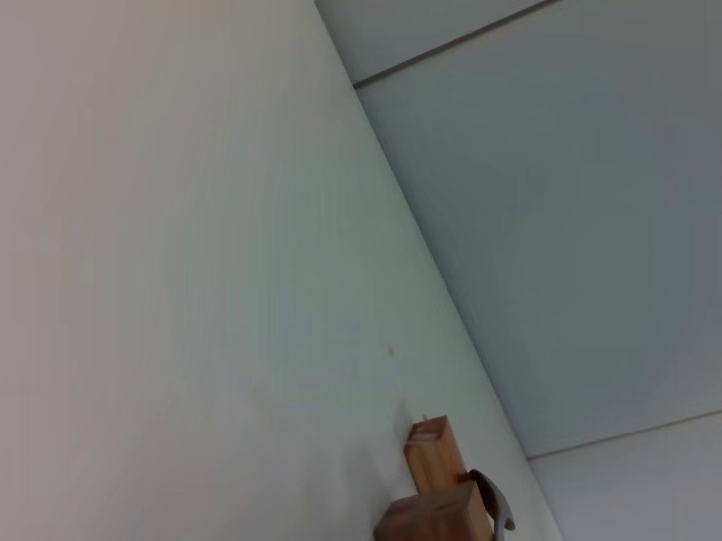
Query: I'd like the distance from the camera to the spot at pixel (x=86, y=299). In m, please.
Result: around 0.12 metres
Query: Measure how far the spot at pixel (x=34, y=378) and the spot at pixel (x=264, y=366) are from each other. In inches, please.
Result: around 3 inches
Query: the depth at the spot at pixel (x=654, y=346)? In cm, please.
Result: around 57 centimetres
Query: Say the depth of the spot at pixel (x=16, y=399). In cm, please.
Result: around 10 centimetres
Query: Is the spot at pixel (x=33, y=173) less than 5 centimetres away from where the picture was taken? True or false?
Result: false
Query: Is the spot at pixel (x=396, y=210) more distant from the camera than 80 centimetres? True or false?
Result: false
